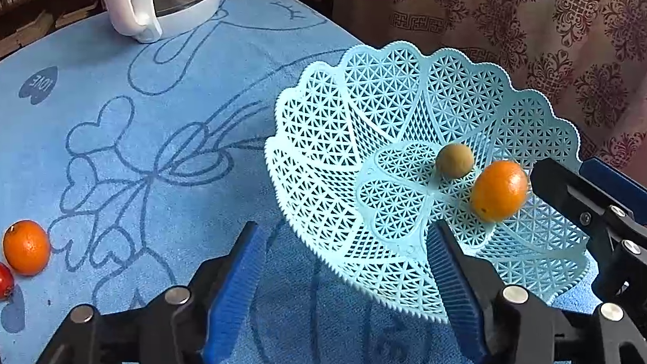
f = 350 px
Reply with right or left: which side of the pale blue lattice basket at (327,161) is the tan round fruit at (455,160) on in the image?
right

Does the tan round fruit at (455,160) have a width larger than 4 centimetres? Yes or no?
no

